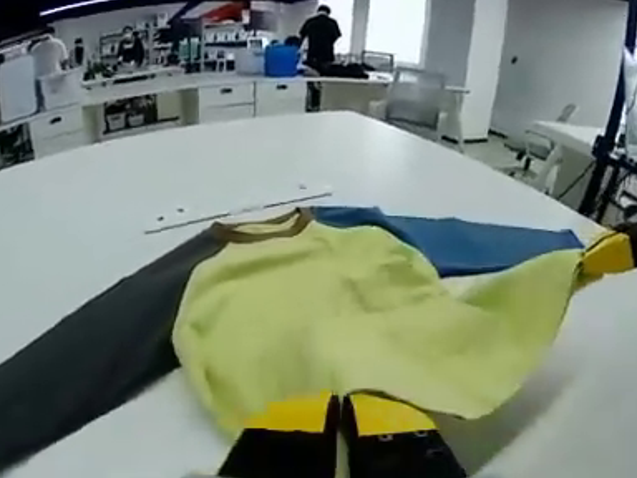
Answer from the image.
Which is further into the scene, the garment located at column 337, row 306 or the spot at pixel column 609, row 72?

the spot at pixel column 609, row 72

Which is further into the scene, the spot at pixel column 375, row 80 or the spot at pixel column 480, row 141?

the spot at pixel column 480, row 141

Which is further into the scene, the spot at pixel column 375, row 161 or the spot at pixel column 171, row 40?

the spot at pixel column 171, row 40

